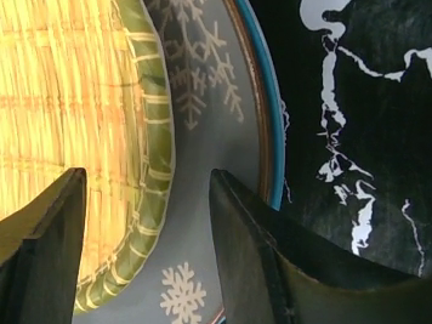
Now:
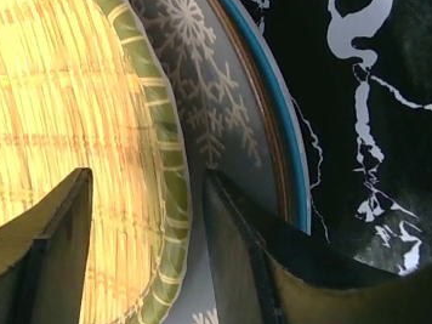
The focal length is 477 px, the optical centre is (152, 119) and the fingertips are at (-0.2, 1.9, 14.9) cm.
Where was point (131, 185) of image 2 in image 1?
[109, 143]
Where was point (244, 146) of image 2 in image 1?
[227, 102]
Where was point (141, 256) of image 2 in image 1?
[116, 213]
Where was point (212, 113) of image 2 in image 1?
[196, 73]
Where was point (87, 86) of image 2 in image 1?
[68, 45]
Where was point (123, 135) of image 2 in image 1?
[103, 93]
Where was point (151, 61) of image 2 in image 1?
[143, 16]
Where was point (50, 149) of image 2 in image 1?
[20, 111]
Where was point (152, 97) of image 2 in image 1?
[142, 52]
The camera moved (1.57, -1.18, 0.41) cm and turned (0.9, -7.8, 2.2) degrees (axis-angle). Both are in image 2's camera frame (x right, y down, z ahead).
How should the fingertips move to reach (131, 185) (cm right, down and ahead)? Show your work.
Match in image 1: (109, 143)
Lens distortion: small
Without the rotation = (109, 143) rotated by (-0.9, 7.8, -2.2) degrees = (175, 151)
Disparity in x = 175 − 131 = 44 px
Pixels from centre = 175 − 152 = 23 px
Depth = (focal length × move right − pixels from centre × move ahead) ÷ disparity = (477 × 1.57 − 23 × 0.41) ÷ 44 = (748.89 − 9.43) ÷ 44 = 739.46 ÷ 44 = 16.8 cm
Right of the camera = (x − centre x) × depth ÷ focal length = (131 − 152) × 16.8 ÷ 477 = -0.7 cm
Down from the camera = (y − centre y) × depth ÷ focal length = (185 − 119) × 16.8 ÷ 477 = 2.3 cm
Offset = (right, down, depth) − fingertips = (-0.7, 2.3, 16.8) − (-0.2, 1.9, 14.9) = (-0.5, 0.4, 1.9) cm
Between the fingers? maybe
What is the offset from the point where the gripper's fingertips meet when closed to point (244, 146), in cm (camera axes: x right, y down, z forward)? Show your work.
Match in image 1: (227, 102)
Lens distortion: small
Without the rotation = (227, 102) rotated by (-0.9, 7.8, -2.2) degrees = (295, 105)
Disparity in x = 295 − 244 = 51 px
Pixels from centre = 295 − 152 = 143 px
Depth = (focal length × move right − pixels from centre × move ahead) ÷ disparity = (477 × 1.57 − 143 × 0.41) ÷ 51 = (748.89 − 58.63) ÷ 51 = 690.26 ÷ 51 = 13.5 cm
Right of the camera = (x − centre x) × depth ÷ focal length = (244 − 152) × 13.5 ÷ 477 = 2.6 cm
Down from the camera = (y − centre y) × depth ÷ focal length = (146 − 119) × 13.5 ÷ 477 = 0.8 cm
Offset = (right, down, depth) − fingertips = (2.6, 0.8, 13.5) − (-0.2, 1.9, 14.9) = (2.8, -1.1, -1.4) cm
Between the fingers? no
